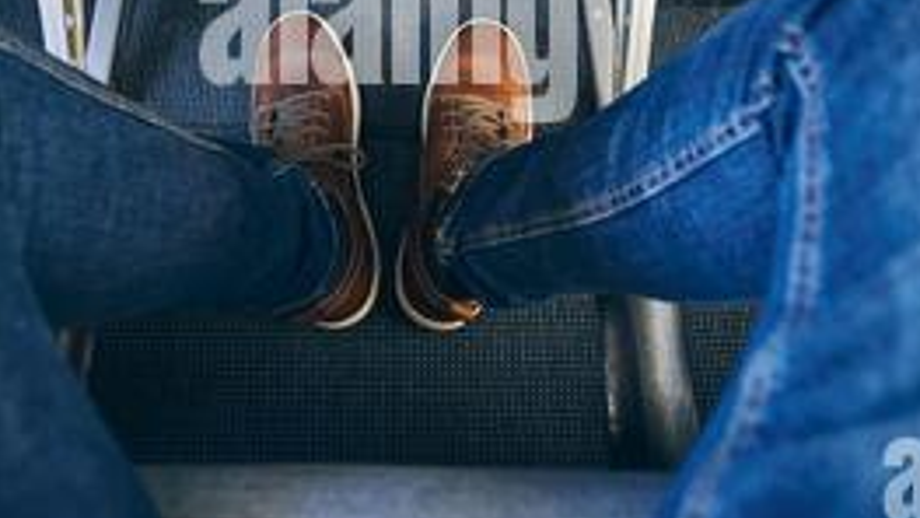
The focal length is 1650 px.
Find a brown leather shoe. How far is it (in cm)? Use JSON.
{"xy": [320, 148], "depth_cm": 144.0}
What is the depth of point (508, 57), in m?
1.505
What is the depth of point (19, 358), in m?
0.851
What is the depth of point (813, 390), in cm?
85.4
